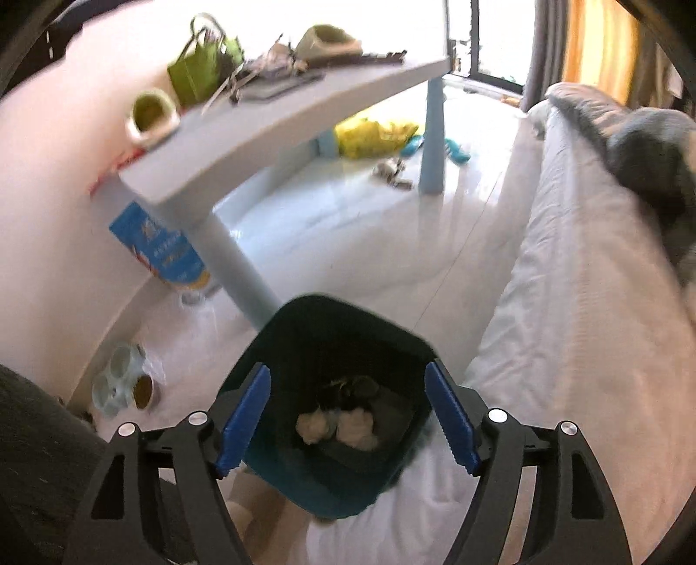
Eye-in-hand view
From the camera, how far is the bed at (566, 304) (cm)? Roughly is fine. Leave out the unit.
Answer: 14
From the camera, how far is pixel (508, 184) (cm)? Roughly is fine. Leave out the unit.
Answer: 80
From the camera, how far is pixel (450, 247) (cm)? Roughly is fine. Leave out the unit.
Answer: 69
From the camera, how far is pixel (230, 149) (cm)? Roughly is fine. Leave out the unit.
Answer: 24
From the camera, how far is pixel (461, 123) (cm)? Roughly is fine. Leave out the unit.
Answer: 108
